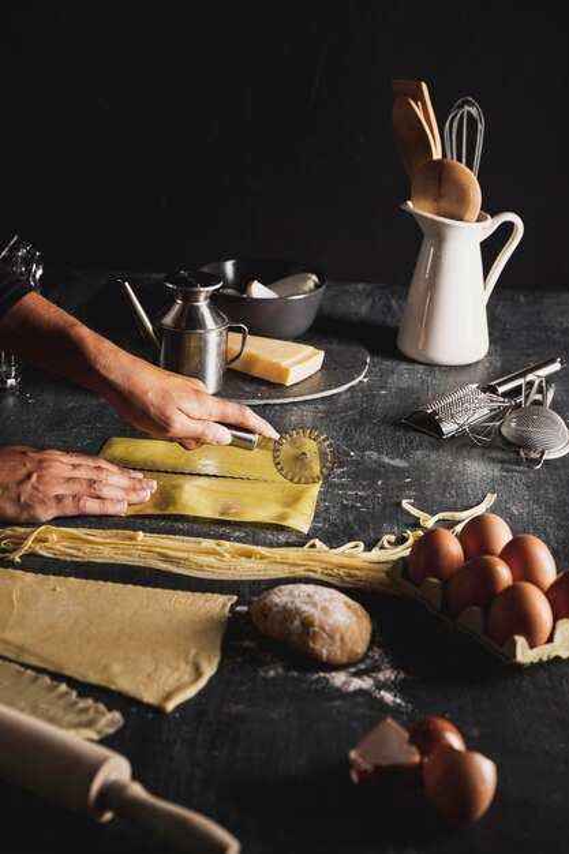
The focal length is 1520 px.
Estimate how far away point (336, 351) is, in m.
2.01
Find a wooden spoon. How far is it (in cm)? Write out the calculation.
Pixel: (411, 135)
Edge pixels: (403, 96), (412, 179)
Span in the image = √((412 - 403)² + (179 - 96)²) = 83 px
Physical span ≈ 10.3 cm
Depth = focal length × physical span / span in the image = 1520 × 10.3 / 83 = 188.6 cm
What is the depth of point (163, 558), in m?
1.51
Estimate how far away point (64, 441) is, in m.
1.74
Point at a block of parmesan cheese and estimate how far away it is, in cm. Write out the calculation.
Pixel: (274, 359)
Edge pixels: (228, 351), (321, 366)
Span in the image = √((321 - 228)² + (366 - 351)²) = 94 px
Physical span ≈ 11.7 cm
Depth = focal length × physical span / span in the image = 1520 × 11.7 / 94 = 189.2 cm
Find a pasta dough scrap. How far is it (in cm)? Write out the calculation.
Pixel: (216, 484)
Edge pixels: (101, 454), (314, 506)
Span in the image = √((314 - 101)² + (506 - 454)²) = 219 px
Physical span ≈ 23.7 cm
Depth = focal length × physical span / span in the image = 1520 × 23.7 / 219 = 164.5 cm
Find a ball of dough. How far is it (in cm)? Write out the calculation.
Pixel: (314, 621)
Edge pixels: (253, 602), (369, 640)
Span in the image = √((369 - 253)² + (640 - 602)²) = 122 px
Physical span ≈ 11.1 cm
Depth = focal length × physical span / span in the image = 1520 × 11.1 / 122 = 138.3 cm
